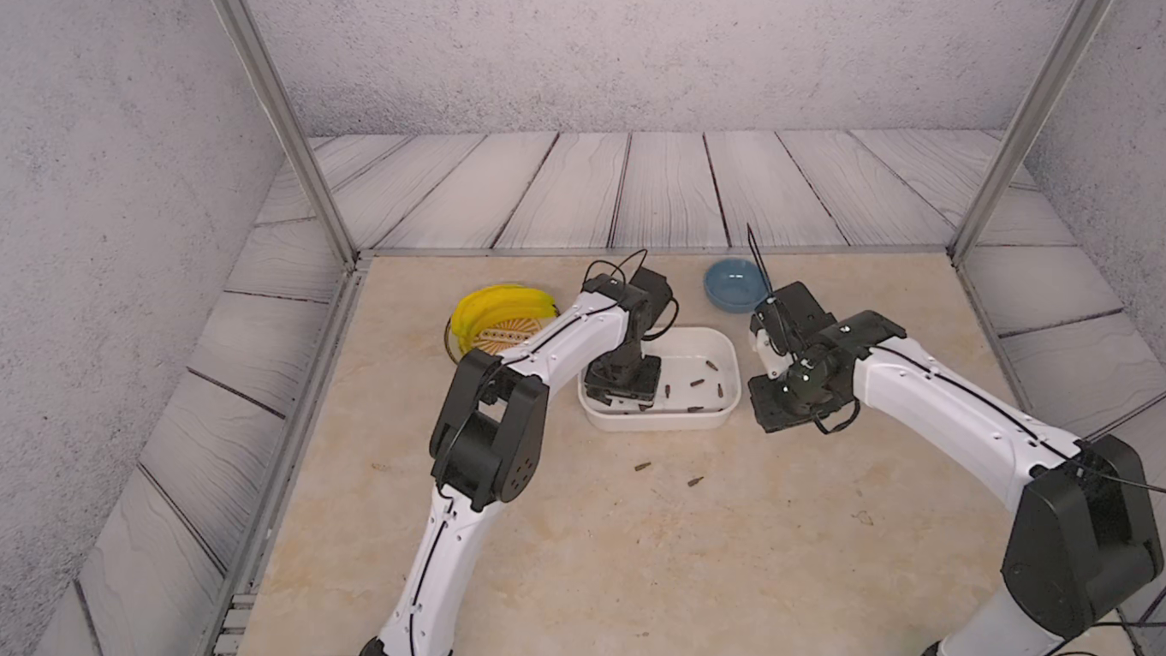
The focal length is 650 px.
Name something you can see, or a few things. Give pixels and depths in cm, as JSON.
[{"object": "blue bowl", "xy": [729, 284], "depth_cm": 116.5}, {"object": "yellow bananas", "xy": [478, 308], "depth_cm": 107.8}]
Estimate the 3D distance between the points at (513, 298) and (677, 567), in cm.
49.1
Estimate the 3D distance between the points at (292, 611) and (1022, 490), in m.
0.838
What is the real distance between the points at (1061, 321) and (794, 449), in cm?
46.3
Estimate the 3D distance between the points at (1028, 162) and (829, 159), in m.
0.318
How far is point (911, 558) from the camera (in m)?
0.870
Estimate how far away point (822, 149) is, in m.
1.101
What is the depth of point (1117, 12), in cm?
88.0
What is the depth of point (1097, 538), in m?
0.481
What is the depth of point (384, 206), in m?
1.189
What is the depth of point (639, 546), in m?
0.878
